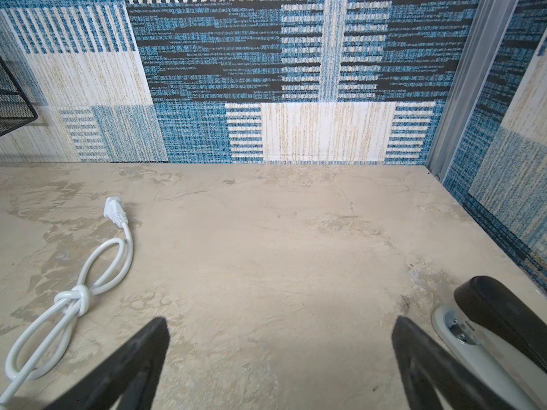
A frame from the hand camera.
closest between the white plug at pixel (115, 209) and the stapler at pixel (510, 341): The stapler
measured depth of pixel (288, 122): 453 mm
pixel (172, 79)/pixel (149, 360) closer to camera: Pixel (149, 360)
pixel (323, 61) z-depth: 396 mm
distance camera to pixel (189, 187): 410 mm
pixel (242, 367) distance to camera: 189 mm
